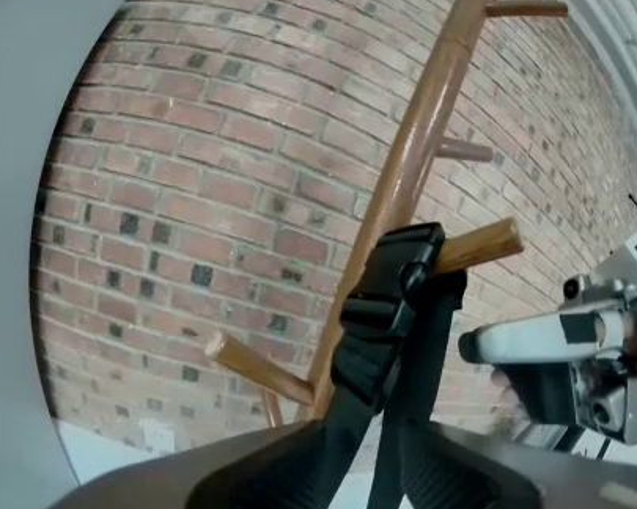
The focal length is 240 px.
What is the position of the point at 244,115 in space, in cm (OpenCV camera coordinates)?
(-14.8, -27.3, 45.1)

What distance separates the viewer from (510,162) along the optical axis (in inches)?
20.89

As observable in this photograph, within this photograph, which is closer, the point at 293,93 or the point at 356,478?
the point at 293,93

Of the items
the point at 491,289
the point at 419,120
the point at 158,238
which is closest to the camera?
the point at 419,120

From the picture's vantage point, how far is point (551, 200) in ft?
1.853

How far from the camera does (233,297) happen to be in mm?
485

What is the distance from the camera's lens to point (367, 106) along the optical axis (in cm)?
47.7

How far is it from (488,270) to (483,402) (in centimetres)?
53.6

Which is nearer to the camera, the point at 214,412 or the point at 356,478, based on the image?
the point at 214,412

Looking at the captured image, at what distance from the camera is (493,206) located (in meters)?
0.538

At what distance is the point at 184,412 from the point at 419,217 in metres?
0.749

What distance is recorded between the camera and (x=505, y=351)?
4.09 inches

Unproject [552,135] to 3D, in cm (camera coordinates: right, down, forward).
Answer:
(72.7, -44.7, 54.1)

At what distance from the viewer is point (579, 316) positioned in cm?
8.3

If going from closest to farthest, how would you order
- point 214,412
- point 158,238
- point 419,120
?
1. point 419,120
2. point 158,238
3. point 214,412

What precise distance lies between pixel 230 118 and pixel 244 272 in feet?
0.996

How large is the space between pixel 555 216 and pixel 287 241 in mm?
859

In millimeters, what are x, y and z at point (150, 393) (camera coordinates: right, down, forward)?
(-434, 314, 474)

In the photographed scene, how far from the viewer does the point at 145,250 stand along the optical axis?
1.481ft

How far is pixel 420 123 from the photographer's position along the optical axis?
15.5 centimetres

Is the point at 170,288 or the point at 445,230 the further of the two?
the point at 445,230

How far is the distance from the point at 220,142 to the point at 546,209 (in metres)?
0.909

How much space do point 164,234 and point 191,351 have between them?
25.3 centimetres
